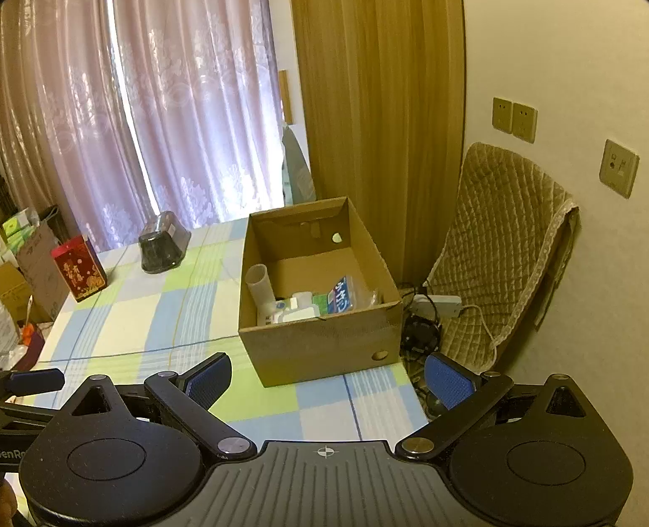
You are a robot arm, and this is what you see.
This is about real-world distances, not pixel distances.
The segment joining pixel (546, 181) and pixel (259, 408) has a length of 710 mm.
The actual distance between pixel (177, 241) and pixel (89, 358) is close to 381 mm.
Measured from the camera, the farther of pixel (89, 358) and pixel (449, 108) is pixel (449, 108).
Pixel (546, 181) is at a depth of 543 mm.
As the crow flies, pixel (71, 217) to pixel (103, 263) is 1149 mm.
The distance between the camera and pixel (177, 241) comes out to 768 mm.
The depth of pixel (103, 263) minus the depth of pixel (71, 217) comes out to -668 mm.
